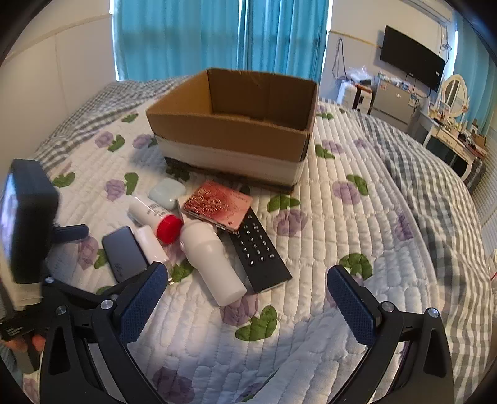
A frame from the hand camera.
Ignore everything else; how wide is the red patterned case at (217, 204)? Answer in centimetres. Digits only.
7.1
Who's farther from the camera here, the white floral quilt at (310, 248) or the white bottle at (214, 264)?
white floral quilt
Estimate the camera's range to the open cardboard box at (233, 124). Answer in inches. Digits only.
7.4
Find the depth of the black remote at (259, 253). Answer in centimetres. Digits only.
20.1
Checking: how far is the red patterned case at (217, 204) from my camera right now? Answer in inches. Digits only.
8.9
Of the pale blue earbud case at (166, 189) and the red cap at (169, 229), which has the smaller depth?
red cap
